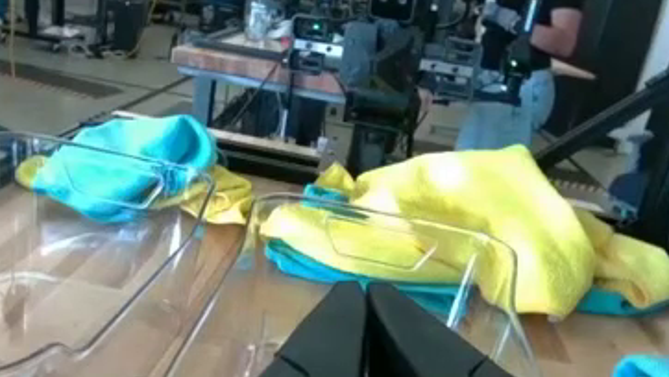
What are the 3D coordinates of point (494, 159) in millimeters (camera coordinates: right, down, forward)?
(162, -29, 619)

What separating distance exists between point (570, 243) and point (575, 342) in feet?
0.30

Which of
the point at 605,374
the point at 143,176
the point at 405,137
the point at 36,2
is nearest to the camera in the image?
the point at 605,374

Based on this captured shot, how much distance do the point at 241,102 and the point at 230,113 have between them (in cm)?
5.1

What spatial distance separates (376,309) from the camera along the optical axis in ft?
0.30

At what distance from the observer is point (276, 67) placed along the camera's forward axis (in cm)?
169.6

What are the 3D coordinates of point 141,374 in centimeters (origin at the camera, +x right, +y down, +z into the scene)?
(-11.9, 11.4, 36.0)

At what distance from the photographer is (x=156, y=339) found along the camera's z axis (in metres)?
0.39

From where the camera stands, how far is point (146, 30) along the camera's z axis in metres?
4.70

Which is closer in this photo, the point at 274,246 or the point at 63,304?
the point at 63,304

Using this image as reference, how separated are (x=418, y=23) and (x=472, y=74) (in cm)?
8.0

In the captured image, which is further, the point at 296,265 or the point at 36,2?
the point at 36,2

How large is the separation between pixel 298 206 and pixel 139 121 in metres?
0.22

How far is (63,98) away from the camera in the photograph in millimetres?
3479

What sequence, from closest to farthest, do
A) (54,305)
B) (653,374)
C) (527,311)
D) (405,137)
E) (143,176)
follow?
(653,374) < (54,305) < (527,311) < (143,176) < (405,137)

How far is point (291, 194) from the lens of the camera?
678 millimetres

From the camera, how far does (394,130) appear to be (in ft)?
2.39

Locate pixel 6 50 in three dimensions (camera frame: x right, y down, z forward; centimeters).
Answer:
(-241.6, -101.1, 433.2)

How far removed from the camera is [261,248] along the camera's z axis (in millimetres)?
547

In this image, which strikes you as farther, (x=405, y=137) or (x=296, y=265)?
(x=405, y=137)

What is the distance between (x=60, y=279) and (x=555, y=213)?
1.411 ft

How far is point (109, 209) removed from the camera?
1.767 ft

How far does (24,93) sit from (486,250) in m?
3.60
